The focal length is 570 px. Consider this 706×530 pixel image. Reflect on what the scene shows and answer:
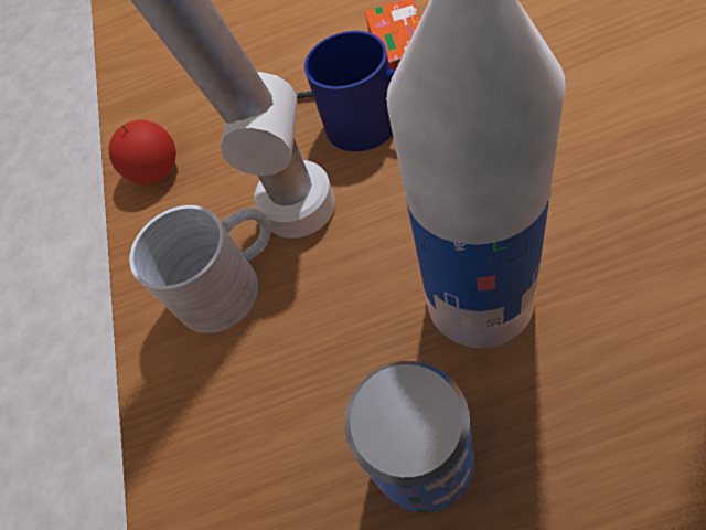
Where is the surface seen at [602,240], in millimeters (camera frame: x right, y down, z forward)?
(213, -21, 490)

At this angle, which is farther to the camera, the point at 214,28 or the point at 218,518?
the point at 218,518

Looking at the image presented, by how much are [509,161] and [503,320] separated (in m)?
0.178

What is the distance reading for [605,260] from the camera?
48.0 cm

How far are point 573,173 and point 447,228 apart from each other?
26.0 cm

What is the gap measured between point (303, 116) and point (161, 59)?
24.6cm

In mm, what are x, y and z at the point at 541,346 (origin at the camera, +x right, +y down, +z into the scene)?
(149, 64, 453)

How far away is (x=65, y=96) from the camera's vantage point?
202.5 centimetres

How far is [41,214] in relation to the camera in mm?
1741

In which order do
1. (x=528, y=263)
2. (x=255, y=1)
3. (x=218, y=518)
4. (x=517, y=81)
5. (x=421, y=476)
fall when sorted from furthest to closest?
(x=255, y=1) > (x=218, y=518) > (x=528, y=263) > (x=421, y=476) > (x=517, y=81)

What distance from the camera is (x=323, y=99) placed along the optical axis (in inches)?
21.57

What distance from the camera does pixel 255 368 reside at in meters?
0.494

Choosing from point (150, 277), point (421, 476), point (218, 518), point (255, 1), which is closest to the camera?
point (421, 476)

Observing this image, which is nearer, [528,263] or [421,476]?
[421,476]

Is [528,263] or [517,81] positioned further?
[528,263]

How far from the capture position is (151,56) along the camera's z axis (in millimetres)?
757

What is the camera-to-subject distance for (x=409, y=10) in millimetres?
641

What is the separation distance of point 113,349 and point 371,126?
1.122m

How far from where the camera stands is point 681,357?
16.84 inches

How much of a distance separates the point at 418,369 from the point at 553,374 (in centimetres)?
14.7

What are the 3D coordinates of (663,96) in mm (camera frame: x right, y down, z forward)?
(300, -163, 555)

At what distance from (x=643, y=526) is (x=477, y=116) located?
0.982 ft

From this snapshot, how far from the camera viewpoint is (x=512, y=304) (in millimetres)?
406
